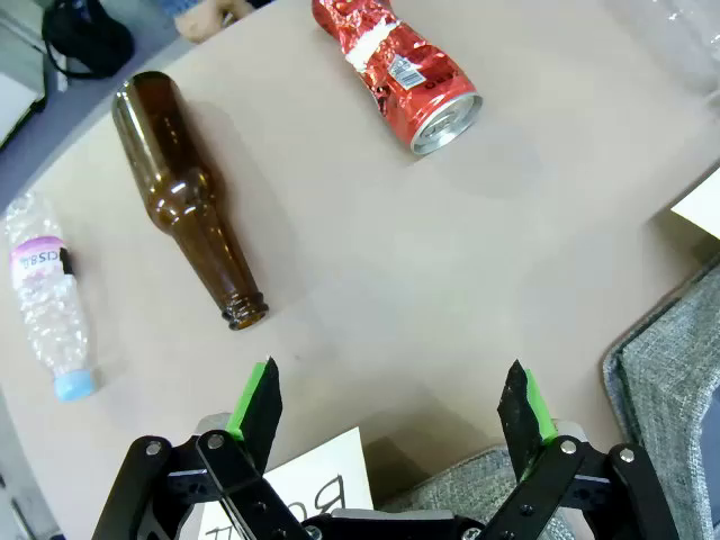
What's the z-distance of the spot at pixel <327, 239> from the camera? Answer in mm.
247 millimetres.
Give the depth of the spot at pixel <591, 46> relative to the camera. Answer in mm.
230 millimetres.
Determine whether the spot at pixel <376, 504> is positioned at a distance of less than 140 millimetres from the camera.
No.
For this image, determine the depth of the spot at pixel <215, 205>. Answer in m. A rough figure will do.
0.23 metres.
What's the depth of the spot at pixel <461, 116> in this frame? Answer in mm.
232 millimetres.
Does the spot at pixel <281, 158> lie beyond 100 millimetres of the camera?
Yes.
